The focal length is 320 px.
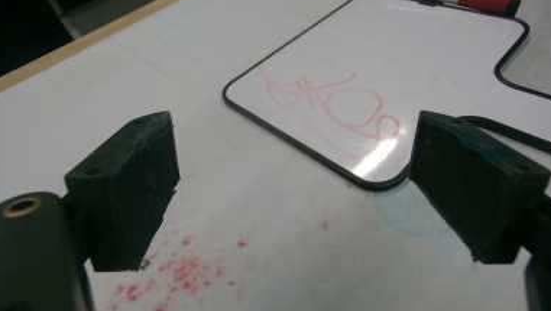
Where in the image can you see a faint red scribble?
(333, 107)

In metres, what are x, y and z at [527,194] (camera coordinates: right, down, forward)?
(0.055, 0.009, 0.068)

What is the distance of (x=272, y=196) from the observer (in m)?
0.186

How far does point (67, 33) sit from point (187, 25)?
139.2 cm

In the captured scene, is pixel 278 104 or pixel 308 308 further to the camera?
pixel 278 104

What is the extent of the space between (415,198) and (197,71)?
0.718ft

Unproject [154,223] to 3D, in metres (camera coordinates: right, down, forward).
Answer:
(-0.034, 0.019, 0.087)

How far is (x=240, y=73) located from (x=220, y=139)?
80 mm

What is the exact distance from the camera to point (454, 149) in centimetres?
8.5

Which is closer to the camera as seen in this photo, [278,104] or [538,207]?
[538,207]

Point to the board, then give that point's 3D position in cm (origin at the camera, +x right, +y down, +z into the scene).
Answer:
(376, 71), at (7.7, -6.4, 23.8)

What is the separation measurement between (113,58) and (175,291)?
0.283m

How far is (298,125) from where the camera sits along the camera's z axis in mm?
216

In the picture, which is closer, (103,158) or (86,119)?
(103,158)

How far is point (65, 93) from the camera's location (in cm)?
31.0

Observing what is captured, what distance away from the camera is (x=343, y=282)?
5.78 inches

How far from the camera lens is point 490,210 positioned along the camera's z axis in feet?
0.241

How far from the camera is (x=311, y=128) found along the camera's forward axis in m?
0.211

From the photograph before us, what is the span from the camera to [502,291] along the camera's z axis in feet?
0.434
